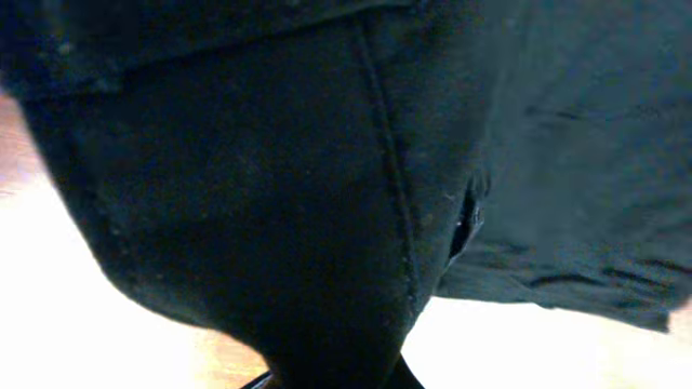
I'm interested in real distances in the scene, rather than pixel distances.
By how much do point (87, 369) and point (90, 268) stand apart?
0.13m

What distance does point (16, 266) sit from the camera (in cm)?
28.8

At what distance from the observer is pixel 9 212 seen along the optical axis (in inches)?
10.51

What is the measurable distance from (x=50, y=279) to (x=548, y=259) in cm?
43.0

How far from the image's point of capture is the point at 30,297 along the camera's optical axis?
0.993 feet

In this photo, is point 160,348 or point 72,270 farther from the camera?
point 160,348

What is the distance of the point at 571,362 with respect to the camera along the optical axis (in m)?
0.39

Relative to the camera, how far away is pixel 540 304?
33.7cm

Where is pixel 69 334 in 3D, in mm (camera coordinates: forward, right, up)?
(324, -259, -130)

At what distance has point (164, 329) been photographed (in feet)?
1.08

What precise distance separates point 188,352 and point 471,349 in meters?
0.29

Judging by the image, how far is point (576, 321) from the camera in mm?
365

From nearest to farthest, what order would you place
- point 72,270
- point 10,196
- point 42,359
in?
point 10,196 < point 72,270 < point 42,359

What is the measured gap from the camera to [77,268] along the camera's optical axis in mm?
293

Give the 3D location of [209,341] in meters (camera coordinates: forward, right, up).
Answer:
(0.341, -0.136, -0.143)

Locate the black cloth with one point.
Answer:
[271, 184]

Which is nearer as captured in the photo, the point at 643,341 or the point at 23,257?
the point at 23,257

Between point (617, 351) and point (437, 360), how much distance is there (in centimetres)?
20.9
